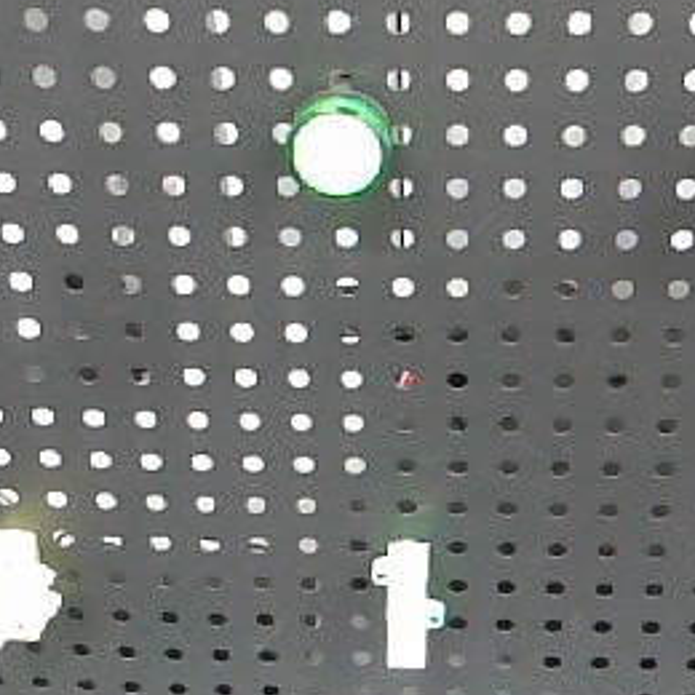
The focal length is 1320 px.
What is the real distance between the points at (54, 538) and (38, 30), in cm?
17.1
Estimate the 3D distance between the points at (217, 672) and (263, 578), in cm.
4.5
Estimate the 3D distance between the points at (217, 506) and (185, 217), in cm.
10.1
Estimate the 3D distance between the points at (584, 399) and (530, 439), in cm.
2.2
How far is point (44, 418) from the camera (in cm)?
40.4
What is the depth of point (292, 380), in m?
0.393
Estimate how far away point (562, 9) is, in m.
0.341
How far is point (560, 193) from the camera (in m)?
0.365
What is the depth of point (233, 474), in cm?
41.1
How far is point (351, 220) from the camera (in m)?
0.370
